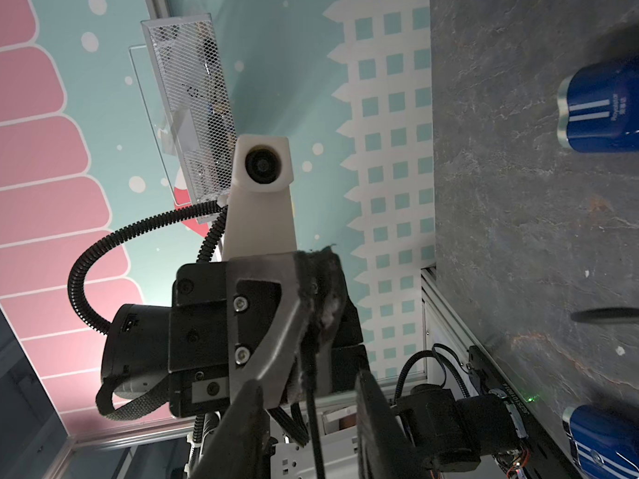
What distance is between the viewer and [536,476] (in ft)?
1.31

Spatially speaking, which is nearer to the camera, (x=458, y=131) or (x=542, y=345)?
(x=542, y=345)

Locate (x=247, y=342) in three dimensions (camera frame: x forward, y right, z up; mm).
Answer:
(140, -33, -43)

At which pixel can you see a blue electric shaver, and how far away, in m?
[625,101], 0.194 m

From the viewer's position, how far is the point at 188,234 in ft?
2.10

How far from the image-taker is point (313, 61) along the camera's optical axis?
541mm

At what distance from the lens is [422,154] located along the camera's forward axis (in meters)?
0.62

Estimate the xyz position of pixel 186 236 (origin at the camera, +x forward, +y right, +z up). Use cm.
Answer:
(63.9, -28.0, 0.8)

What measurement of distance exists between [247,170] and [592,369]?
346 millimetres

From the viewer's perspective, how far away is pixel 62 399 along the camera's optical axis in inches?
30.25

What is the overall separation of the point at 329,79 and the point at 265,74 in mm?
116

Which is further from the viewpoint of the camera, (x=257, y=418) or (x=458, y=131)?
(x=458, y=131)

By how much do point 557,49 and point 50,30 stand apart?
2.338ft

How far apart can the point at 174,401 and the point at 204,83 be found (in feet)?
1.27

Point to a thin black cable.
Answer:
(314, 420)

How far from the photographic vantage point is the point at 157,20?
37.6cm

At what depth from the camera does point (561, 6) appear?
0.839ft

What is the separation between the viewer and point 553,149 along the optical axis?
29.2cm
